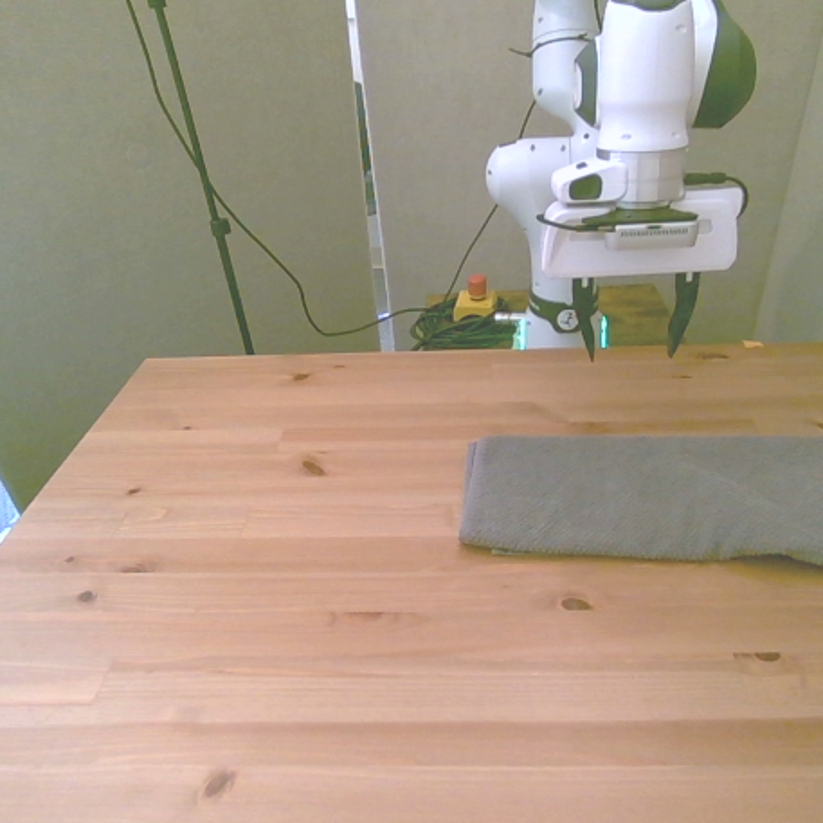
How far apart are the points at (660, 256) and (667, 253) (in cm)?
0.8
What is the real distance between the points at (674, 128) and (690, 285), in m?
0.165
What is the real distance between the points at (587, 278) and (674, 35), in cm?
23.2
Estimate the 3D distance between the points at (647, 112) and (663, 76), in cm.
3.1
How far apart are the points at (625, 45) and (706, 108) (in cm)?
14.4
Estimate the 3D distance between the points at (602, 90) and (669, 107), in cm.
6.4
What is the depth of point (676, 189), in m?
0.666
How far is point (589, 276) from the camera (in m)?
0.734
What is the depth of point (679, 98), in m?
0.626
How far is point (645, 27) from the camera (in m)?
0.600
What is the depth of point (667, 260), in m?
0.715
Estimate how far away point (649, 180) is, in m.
0.654
